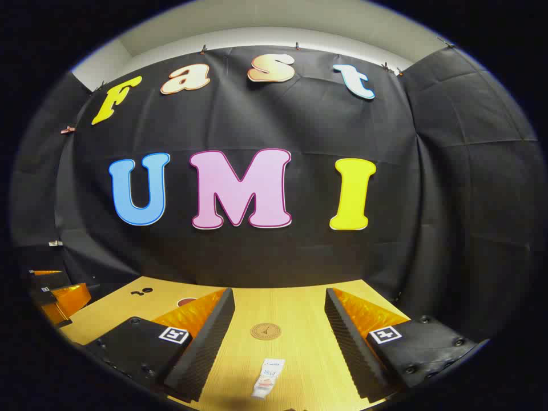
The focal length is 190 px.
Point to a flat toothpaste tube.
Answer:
(267, 378)

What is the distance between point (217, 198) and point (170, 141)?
31.8 centimetres

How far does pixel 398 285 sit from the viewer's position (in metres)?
0.655

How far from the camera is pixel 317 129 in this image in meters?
0.615

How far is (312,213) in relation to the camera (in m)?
0.661

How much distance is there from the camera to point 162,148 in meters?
0.579

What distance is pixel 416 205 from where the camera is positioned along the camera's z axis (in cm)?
65.8

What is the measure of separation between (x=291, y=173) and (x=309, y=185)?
0.254 feet

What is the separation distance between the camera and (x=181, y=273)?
2.262 feet

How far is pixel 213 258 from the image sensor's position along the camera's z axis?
0.674 m

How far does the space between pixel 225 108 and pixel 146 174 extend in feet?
1.354

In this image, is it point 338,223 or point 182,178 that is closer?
point 182,178

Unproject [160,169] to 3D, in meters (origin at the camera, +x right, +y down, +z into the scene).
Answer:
(-0.427, -0.157, 0.582)

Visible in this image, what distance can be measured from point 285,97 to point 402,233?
0.813 m

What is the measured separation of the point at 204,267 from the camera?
68.4 centimetres

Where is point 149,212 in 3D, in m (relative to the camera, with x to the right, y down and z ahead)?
(-0.484, 0.025, 0.597)

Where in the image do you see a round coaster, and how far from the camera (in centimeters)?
[265,331], 42.0 centimeters

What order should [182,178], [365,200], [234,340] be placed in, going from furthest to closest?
[365,200]
[182,178]
[234,340]
